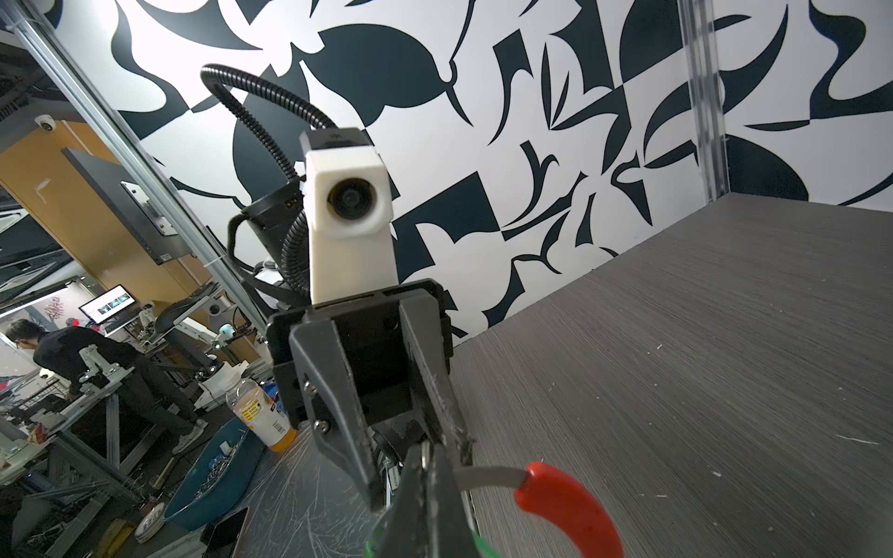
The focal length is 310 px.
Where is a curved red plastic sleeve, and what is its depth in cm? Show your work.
Pixel: (550, 494)
Opposite edges: (561, 529), (589, 493)
Size in pixels = sqrt((589 - 561)**2 + (529 - 493)**2) = 46 px
Physical size ~ 1.5 cm
Depth = focal length * physical size / size in pixels = 310 * 1.5 / 46 = 10.1 cm
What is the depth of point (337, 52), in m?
0.555
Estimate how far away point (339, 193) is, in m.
0.139
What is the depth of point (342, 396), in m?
0.124
